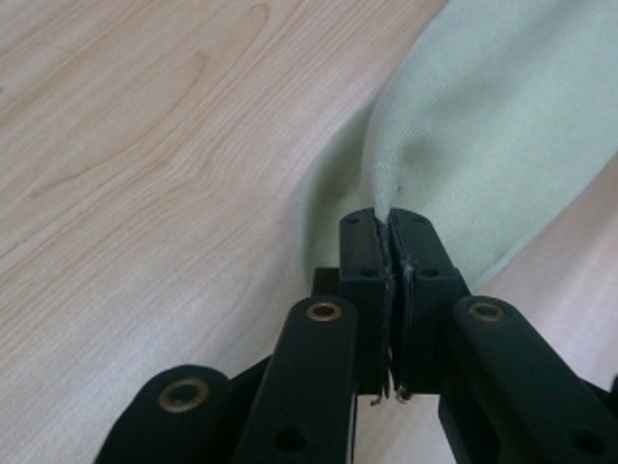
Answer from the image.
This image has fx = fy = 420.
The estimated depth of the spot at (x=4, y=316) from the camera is 17 cm.
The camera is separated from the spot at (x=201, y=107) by 20 cm.
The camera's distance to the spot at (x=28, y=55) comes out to 22 cm.
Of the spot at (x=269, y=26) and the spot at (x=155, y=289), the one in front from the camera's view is the spot at (x=155, y=289).
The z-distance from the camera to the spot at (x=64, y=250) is 18 cm.
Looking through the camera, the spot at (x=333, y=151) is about 18 cm away.
